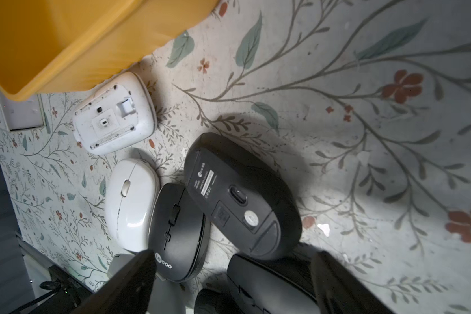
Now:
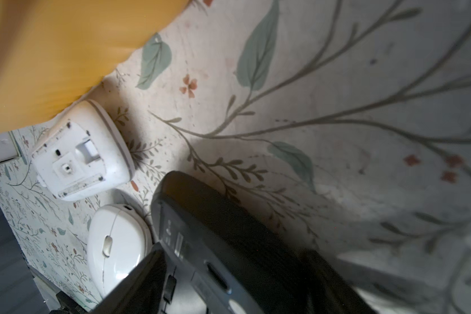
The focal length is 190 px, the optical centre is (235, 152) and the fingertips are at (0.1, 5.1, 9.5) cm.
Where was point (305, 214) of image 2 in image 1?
[273, 151]
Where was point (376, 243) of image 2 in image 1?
[313, 166]
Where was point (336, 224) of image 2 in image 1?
[291, 156]
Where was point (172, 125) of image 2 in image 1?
[188, 93]
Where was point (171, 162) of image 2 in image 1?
[184, 121]
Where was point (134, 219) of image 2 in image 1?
[149, 169]
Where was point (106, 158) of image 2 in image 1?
[139, 112]
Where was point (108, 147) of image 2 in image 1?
[142, 104]
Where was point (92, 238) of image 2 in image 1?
[111, 185]
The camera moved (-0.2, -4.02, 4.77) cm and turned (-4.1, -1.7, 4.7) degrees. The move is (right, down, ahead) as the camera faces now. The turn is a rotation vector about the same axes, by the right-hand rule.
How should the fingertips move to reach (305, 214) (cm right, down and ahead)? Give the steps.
Match in image 1: (273, 151)
Lens distortion: small
Without the rotation = (273, 151) rotated by (4.1, 1.7, -4.7) degrees = (278, 134)
Shift in y = 134 - 214 = -80 px
Pixels from centre = 134 - 152 = -18 px
Depth = (focal length × move down - pixels from centre × move ahead) / shift = (190 × (-4.02) - (-18) × 4.77) / (-80) = (-763.8 - (-85.86)) / (-80) = -677.94 / (-80) = 8.5 cm
Right of the camera ≈ 3.1 cm
Down from the camera ≈ 2.6 cm
From the fingertips = (right, down, depth) - fingertips = (3.1, 2.6, 8.5) - (0.1, 5.1, 9.5) = (3.0, -2.5, -1.0) cm
Would closing now pinch that exact spot? no
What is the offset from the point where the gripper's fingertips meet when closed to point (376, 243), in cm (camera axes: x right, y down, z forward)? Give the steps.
Match in image 1: (313, 166)
Lens distortion: small
Without the rotation = (313, 166) rotated by (4.1, 1.7, -4.7) degrees = (320, 146)
Shift in y = 146 - 243 = -97 px
Pixels from centre = 146 - 152 = -6 px
Depth = (focal length × move down - pixels from centre × move ahead) / shift = (190 × (-4.02) - (-6) × 4.77) / (-97) = (-763.8 - (-28.62)) / (-97) = -735.18 / (-97) = 7.6 cm
Right of the camera ≈ 5.6 cm
Down from the camera ≈ 3.4 cm
From the fingertips = (right, down, depth) - fingertips = (5.6, 3.4, 7.6) - (0.1, 5.1, 9.5) = (5.5, -1.7, -1.9) cm
Would closing now pinch that exact spot? no
